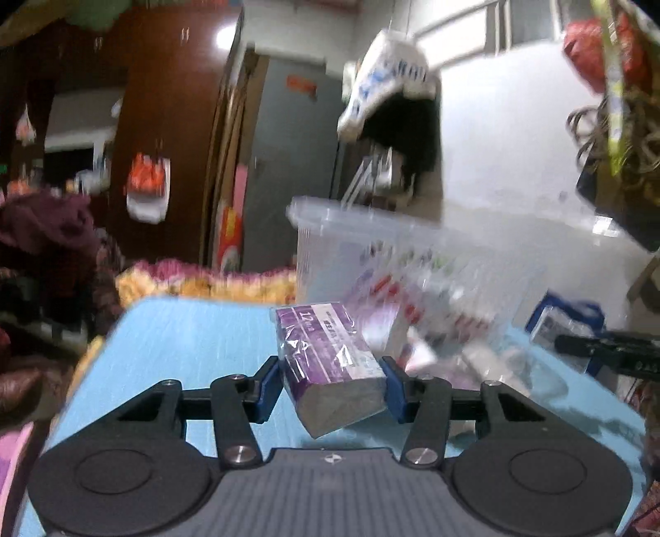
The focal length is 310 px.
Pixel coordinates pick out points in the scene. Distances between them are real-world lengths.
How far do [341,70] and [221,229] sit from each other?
1.903 m

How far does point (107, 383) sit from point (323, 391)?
171 mm

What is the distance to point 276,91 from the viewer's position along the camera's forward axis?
7.199 ft

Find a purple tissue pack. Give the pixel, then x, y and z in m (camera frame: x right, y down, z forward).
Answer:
(325,355), at (-0.002, 0.027, 0.132)

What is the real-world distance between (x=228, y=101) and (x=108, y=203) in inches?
50.63

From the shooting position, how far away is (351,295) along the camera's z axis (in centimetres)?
26.0

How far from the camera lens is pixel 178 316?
0.297 m

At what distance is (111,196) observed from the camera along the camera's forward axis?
180.7 centimetres

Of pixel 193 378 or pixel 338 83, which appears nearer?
pixel 193 378

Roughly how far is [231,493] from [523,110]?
1.221 metres

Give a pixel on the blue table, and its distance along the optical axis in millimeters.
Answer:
(185, 330), 273 millimeters

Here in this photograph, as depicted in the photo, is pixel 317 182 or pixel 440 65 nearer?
pixel 440 65

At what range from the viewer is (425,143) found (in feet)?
4.037

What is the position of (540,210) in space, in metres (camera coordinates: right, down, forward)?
(0.660, -0.259, 0.773)

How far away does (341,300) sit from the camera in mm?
262

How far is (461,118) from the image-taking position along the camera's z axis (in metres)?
1.092

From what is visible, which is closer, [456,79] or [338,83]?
[456,79]

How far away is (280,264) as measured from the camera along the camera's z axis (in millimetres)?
2722

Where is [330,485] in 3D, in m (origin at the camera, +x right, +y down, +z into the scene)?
(0.000, 0.038, 0.052)
